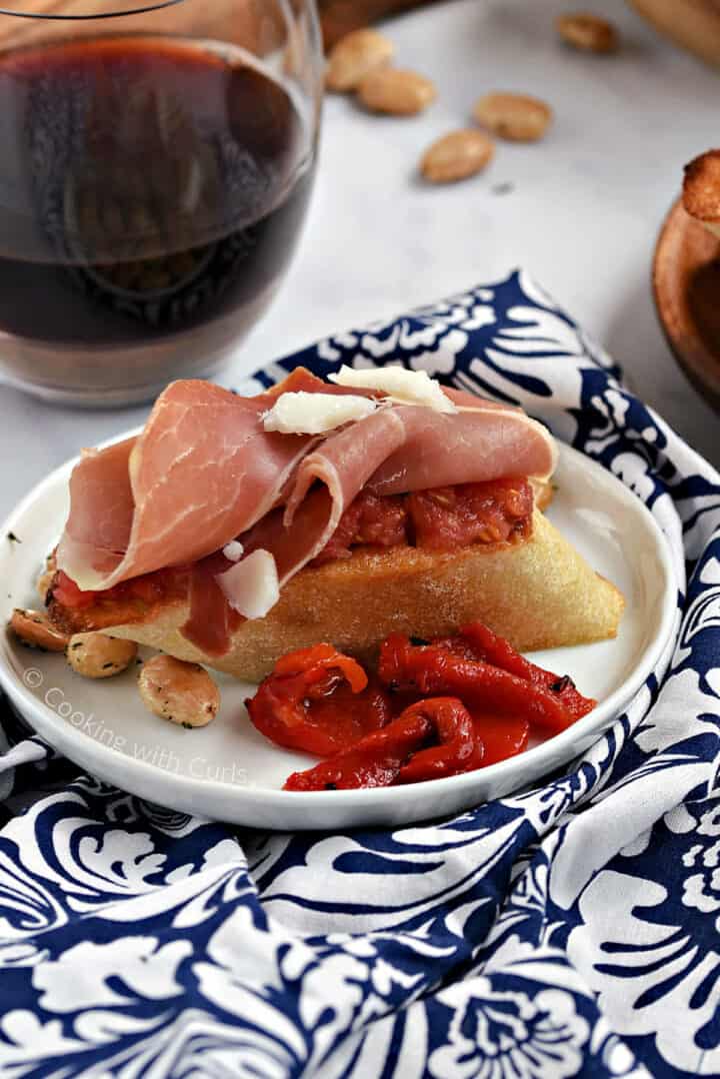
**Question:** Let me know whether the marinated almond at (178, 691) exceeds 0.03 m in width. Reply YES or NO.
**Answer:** NO.

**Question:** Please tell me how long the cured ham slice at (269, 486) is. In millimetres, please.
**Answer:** Approx. 121 mm.

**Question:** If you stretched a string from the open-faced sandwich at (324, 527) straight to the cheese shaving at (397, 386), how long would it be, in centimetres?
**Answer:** Approx. 4 cm.

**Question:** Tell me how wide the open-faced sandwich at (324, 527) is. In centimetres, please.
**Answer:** Approx. 7 cm.

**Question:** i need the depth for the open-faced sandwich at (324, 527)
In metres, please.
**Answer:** Approx. 0.50 m.

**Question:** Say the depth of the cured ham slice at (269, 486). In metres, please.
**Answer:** Approx. 0.50 m.

